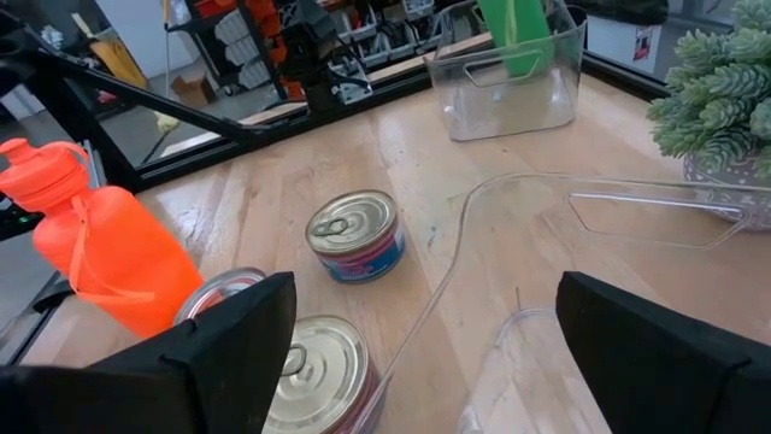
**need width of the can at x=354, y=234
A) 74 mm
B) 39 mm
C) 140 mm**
A

